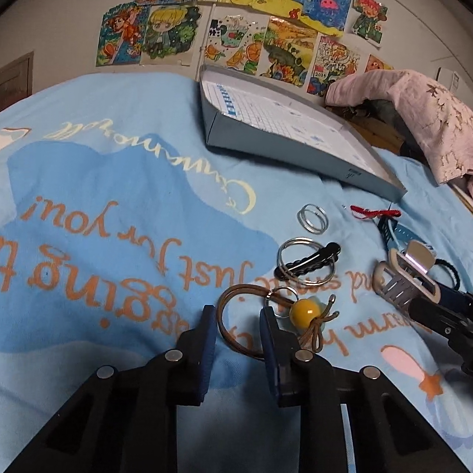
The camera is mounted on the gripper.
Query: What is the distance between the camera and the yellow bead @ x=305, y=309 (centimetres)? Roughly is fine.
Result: About 12 centimetres from the camera.
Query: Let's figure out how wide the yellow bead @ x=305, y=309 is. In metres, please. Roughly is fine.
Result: I'd say 0.02 metres.
